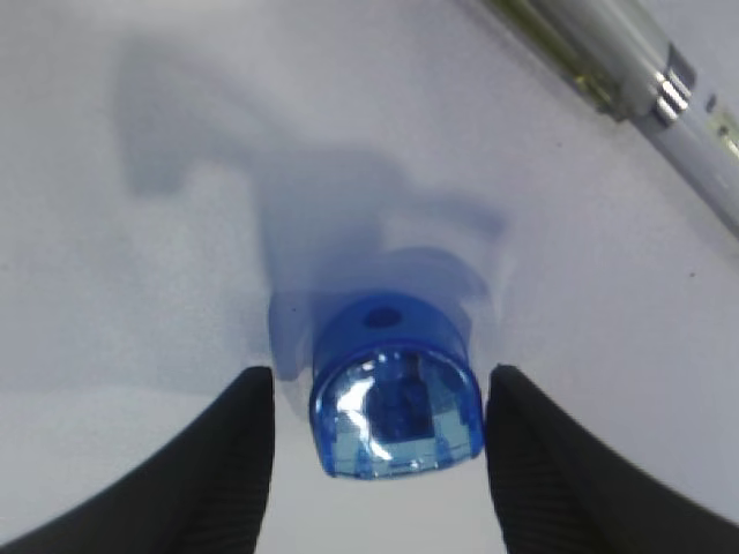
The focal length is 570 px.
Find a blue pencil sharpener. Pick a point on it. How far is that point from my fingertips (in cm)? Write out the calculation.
Where the fingertips would meet: pixel (381, 408), depth ≈ 12.0 cm
Blue pencil sharpener: pixel (396, 406), depth ≈ 11.5 cm
Ahead = object depth − fingertip depth = 11.5 − 12.0 = -0.5 cm
Right of the fingertips ≈ 0.3 cm
Down from the fingertips ≈ -0.2 cm
Total distance = √(ahead² + right² + down²) = √((-0.5)² + 0.3² + (-0.2)²) = 0.6 cm
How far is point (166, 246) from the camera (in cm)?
11.5
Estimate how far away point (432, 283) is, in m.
0.121
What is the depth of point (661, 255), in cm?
12.0
